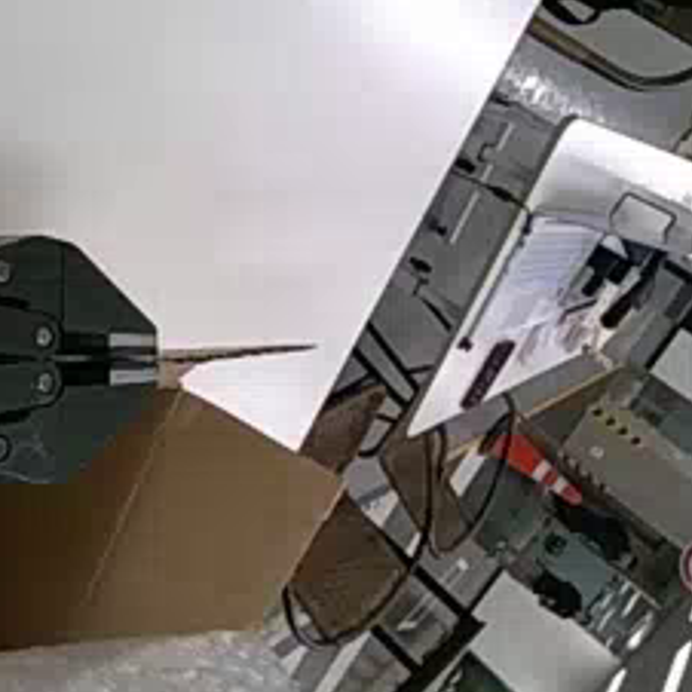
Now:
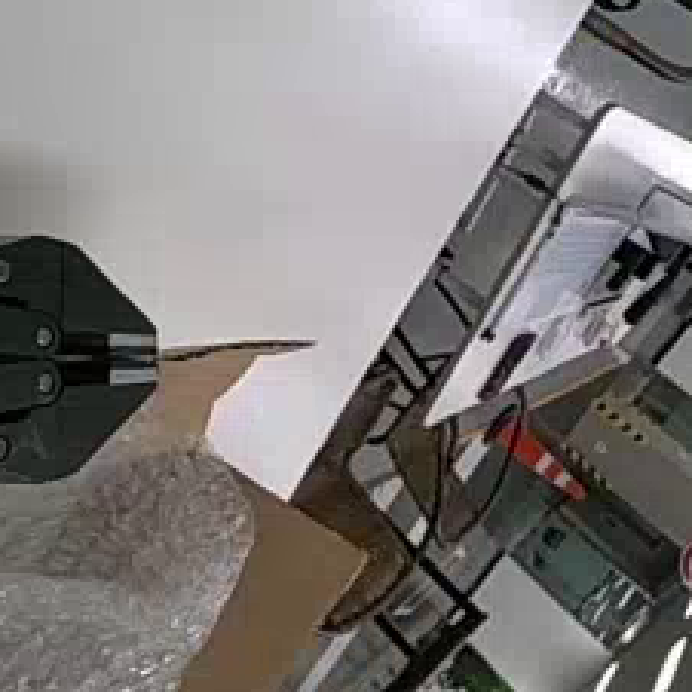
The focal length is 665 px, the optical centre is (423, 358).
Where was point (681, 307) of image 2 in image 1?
[671, 310]
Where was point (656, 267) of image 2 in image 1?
[630, 272]
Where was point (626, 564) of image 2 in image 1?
[629, 569]
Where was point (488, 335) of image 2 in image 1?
[466, 344]
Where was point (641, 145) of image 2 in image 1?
[607, 154]
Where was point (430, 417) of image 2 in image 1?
[414, 426]
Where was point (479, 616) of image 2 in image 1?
[478, 624]
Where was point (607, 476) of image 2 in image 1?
[606, 481]
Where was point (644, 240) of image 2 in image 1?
[617, 246]
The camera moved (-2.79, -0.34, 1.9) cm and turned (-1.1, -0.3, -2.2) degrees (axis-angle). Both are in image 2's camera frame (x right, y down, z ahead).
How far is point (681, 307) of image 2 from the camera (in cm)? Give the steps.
Same point in image 1: (671, 310)
Lens distortion: small
Corrected for the turn = (671, 310) rotated by (1.1, 0.3, 2.2) degrees = (677, 307)
Disparity in x = 677 - 681 = -4 px, too small to triangulate
Estimated depth: about 908.2 cm
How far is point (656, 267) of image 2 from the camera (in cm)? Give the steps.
Same point in image 1: (630, 272)
Lens distortion: small
Corrected for the turn = (630, 272) rotated by (1.1, 0.3, 2.2) degrees = (638, 267)
Disparity in x = 638 - 656 = -18 px
Pixels from centre = 638 - 423 = 215 px
Depth = (focal length * move right - pixels from centre * move ahead) / disparity = (665 * (-2.79) - 215 * 1.9) / (-18) = (-1855.35 - 408.5) / (-18) = -2263.85 / (-18) = 125.8 cm
